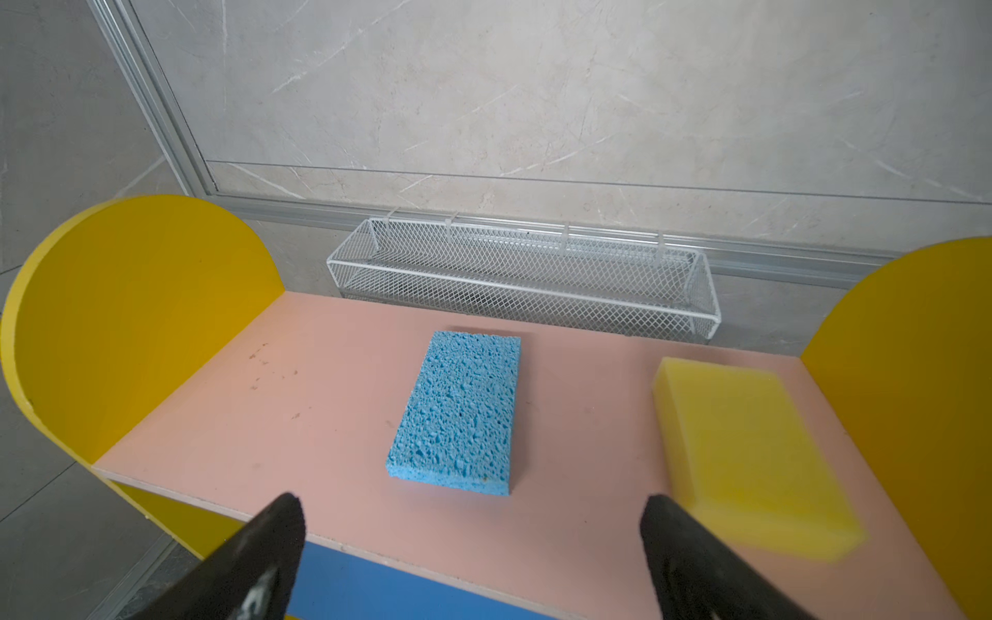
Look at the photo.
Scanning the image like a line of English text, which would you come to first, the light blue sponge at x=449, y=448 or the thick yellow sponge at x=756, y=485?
The light blue sponge
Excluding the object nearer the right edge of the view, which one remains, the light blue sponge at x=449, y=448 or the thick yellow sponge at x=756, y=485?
The light blue sponge
